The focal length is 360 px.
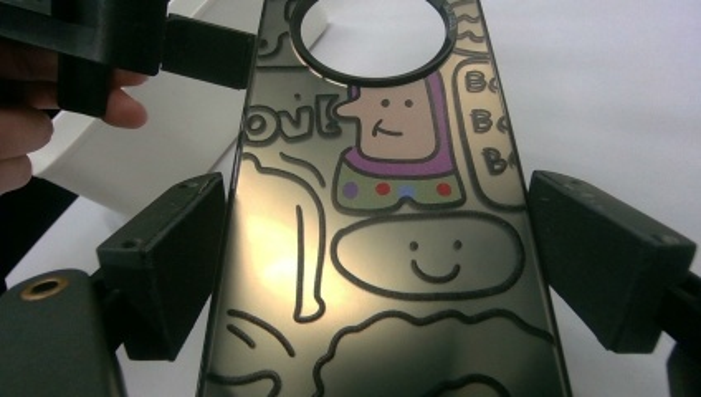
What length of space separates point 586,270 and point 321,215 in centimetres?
5.5

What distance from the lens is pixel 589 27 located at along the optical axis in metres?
0.197

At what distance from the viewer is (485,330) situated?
0.224 feet

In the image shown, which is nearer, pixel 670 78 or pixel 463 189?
pixel 463 189

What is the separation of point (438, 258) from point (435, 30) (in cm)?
24.4

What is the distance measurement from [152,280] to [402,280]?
0.046 meters

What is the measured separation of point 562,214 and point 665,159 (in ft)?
0.347

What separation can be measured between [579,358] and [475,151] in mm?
91

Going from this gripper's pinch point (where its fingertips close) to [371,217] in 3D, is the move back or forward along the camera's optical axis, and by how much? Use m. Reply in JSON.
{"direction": "back", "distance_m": 0.034}

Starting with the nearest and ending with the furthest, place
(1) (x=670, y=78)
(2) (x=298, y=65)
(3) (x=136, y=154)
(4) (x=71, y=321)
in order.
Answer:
(4) (x=71, y=321), (2) (x=298, y=65), (1) (x=670, y=78), (3) (x=136, y=154)

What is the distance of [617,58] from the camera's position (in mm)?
178

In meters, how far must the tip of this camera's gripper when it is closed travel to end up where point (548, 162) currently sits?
0.104

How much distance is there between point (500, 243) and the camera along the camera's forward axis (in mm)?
76

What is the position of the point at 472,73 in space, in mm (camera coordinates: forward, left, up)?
(96, -33, 34)

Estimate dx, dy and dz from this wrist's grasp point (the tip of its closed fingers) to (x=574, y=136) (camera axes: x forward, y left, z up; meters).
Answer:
(0.055, -0.097, 0.038)

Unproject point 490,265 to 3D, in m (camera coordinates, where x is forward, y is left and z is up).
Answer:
(0.073, -0.029, -0.014)

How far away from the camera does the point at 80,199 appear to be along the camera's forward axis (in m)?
0.443

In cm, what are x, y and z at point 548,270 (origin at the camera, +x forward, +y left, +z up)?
(8.1, -4.5, -1.6)

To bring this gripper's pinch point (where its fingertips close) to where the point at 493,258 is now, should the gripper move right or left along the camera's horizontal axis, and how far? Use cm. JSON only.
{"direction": "right", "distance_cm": 2.1}

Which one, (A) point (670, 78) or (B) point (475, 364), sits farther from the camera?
(A) point (670, 78)

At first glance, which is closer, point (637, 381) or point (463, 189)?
point (463, 189)

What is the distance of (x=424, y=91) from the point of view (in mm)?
93

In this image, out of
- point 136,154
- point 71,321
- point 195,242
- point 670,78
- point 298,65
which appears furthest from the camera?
point 136,154

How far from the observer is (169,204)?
74mm

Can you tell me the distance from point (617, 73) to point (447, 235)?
0.531 ft

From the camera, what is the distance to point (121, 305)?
0.062 meters

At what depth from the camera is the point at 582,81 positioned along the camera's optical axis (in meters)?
0.181
